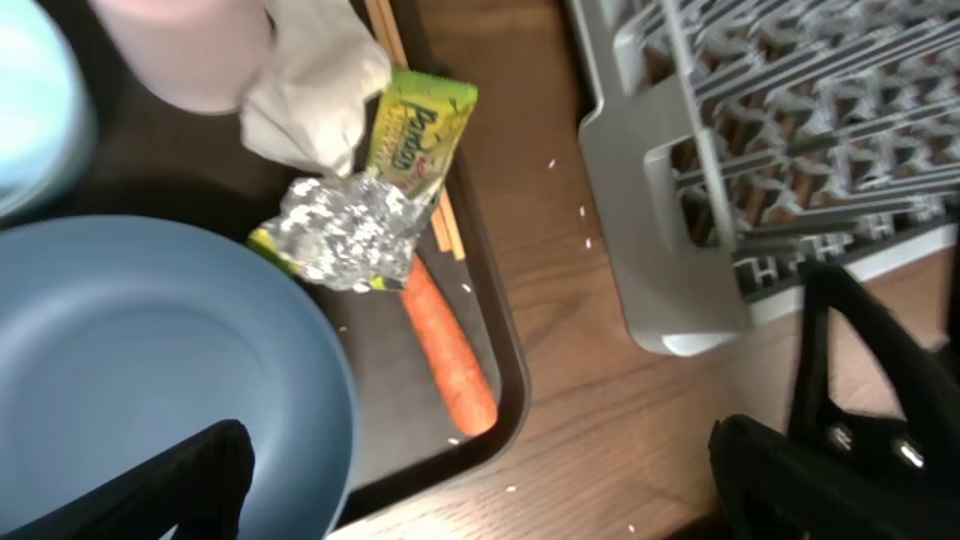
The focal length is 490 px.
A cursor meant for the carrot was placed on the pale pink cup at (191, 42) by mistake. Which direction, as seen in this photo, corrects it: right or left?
Right
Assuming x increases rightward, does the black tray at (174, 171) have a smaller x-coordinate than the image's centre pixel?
Yes
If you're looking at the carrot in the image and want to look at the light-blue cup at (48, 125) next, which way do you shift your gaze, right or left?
Left
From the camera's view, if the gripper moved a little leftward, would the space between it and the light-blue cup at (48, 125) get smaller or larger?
Smaller
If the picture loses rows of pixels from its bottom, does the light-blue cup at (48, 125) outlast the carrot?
Yes
